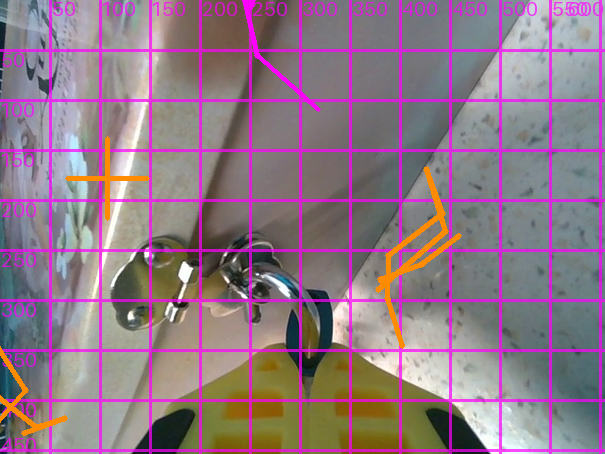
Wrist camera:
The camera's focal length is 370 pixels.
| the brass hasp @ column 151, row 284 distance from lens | 6.9cm |
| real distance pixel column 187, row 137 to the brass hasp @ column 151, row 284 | 2.9cm |
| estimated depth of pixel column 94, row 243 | 6.5cm |
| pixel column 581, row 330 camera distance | 8.4cm |
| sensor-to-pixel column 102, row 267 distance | 6.4cm |
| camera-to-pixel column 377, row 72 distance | 7.4cm |
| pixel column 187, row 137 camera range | 5.8cm |
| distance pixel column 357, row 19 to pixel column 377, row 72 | 1.2cm |
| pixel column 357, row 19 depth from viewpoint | 6.4cm |
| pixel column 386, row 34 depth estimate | 7.0cm |
